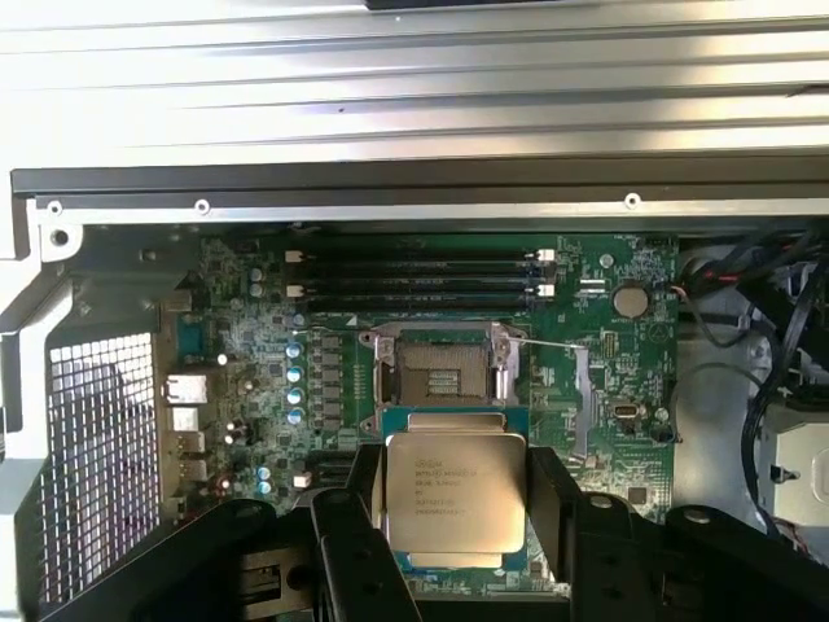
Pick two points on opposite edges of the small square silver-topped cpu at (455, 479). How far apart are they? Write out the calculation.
Real span ~ 3.3 cm
Opposite edges: (455, 432), (455, 552)
Span in pixels = 552 - 432 = 120 px
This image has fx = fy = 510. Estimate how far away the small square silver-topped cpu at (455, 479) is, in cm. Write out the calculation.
Distance from the camera = focal length * real span / span in pixels = 510 * 3.3 / 120 = 14.0 cm
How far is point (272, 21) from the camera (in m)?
0.158
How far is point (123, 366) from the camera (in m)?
0.260
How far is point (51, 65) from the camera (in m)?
0.164
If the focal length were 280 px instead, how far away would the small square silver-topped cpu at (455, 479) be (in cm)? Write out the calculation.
Distance from the camera = focal length * real span / span in pixels = 280 * 3.3 / 120 = 7.7 cm
